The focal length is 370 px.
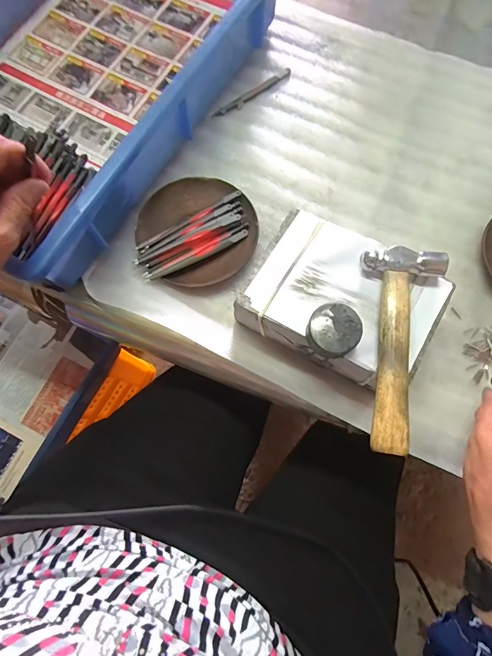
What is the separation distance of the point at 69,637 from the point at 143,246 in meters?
0.286

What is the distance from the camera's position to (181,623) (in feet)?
0.793

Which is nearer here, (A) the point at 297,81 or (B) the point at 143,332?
(B) the point at 143,332

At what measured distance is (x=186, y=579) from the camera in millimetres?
278

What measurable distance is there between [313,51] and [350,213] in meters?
0.215

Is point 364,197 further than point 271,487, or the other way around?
point 271,487

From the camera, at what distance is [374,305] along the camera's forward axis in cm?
29.1

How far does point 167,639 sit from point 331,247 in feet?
0.963

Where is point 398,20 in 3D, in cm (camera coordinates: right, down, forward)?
(18.3, -37.0, 45.0)

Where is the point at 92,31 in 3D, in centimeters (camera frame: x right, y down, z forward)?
(-18.1, -35.1, 44.4)

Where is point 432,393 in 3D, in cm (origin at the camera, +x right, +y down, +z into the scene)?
(16.5, 5.8, 33.2)

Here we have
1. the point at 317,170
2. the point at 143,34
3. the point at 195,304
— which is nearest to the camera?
the point at 195,304

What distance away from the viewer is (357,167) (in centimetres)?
39.3

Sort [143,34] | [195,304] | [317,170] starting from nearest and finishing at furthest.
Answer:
[195,304]
[317,170]
[143,34]

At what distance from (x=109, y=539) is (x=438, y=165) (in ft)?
1.540

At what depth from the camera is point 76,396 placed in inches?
21.64

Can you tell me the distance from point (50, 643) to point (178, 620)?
0.083 metres

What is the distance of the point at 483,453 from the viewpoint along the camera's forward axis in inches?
10.39

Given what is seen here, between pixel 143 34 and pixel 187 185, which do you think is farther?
pixel 143 34

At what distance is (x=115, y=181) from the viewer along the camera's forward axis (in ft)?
1.042

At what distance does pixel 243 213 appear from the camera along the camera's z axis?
368 millimetres

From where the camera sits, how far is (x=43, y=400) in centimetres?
61.8

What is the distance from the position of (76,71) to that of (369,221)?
0.373 metres
